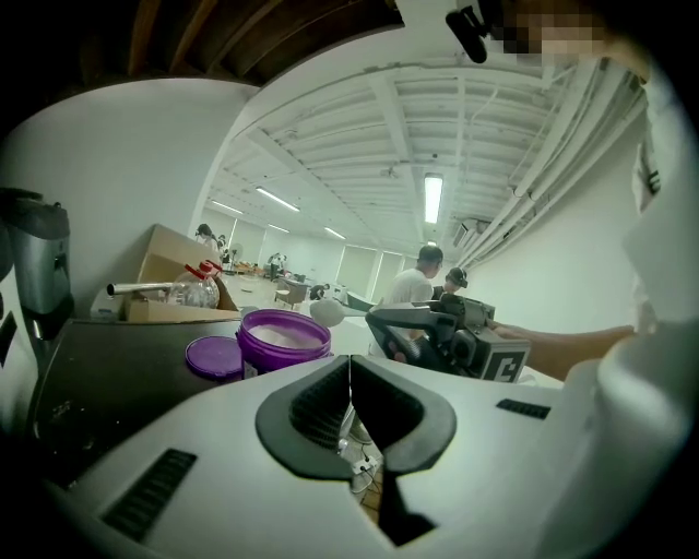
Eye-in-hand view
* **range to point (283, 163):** 205.2 centimetres.
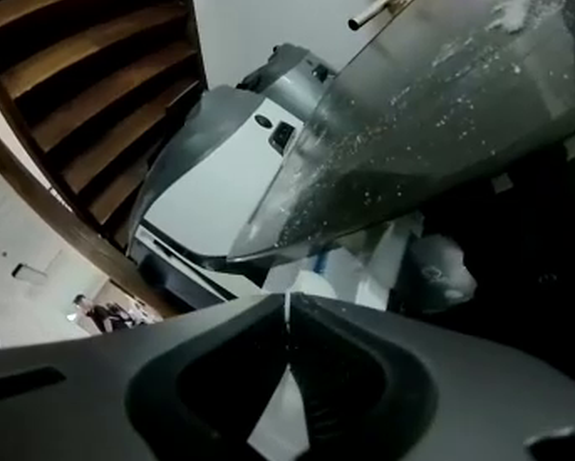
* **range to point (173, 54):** 127.1 centimetres.
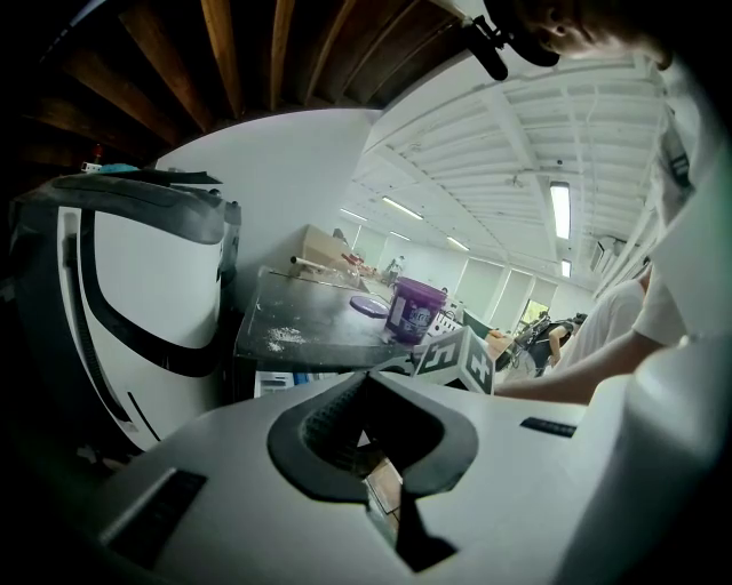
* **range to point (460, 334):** 17.0 centimetres.
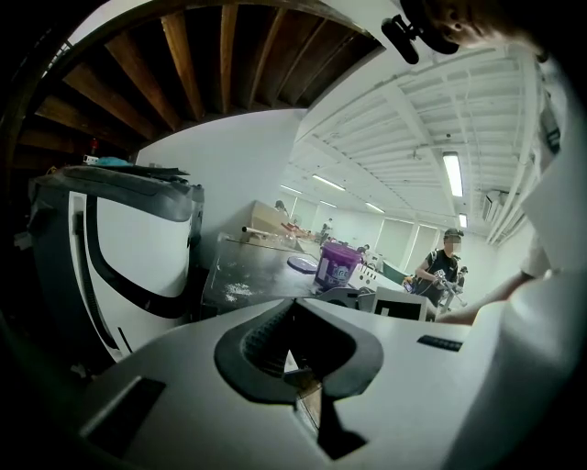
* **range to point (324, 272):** 51.7 centimetres.
